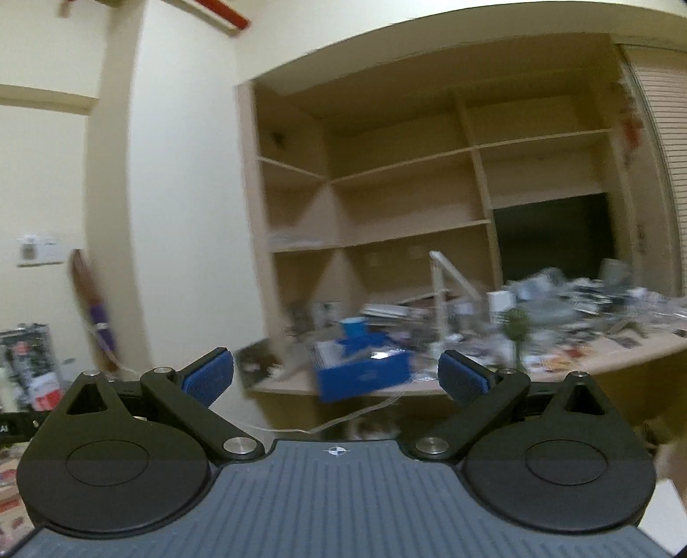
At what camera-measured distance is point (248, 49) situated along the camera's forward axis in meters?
1.090

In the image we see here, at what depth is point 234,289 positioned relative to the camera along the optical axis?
1.019 metres

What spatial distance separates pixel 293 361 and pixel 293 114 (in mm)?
1148

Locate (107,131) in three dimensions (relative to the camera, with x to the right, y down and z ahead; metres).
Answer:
(-0.717, -0.453, 0.743)

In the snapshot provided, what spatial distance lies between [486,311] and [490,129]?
1.060 metres

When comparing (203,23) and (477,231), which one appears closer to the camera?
(203,23)

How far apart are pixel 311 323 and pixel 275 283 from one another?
54.4cm

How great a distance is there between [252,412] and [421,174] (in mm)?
1373

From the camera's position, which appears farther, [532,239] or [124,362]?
[532,239]

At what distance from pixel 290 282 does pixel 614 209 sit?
1706mm

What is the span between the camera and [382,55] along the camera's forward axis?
3.552 feet

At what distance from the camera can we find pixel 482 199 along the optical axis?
4.582ft

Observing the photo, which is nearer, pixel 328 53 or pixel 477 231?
pixel 328 53

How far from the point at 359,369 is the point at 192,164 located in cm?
78.6

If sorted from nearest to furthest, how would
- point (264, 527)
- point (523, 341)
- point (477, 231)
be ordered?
point (264, 527)
point (523, 341)
point (477, 231)

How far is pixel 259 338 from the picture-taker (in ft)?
3.582

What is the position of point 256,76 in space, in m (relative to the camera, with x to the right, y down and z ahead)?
(-0.339, -0.798, 1.092)

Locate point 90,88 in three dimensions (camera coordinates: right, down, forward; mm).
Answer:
(-912, -693, 776)

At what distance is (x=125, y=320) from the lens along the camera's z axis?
731mm

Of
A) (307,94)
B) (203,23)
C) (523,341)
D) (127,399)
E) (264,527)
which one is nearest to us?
(264,527)

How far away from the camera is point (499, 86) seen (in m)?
1.314

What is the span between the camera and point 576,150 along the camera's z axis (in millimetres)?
1360

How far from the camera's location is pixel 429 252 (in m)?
1.740
